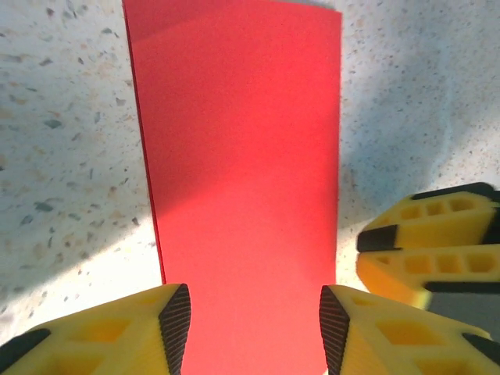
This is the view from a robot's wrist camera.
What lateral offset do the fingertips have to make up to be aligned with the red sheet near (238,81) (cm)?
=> Left 0.7 cm
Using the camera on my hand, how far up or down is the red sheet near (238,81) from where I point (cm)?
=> Up 5.5 cm
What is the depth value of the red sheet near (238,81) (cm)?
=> 12.5 cm
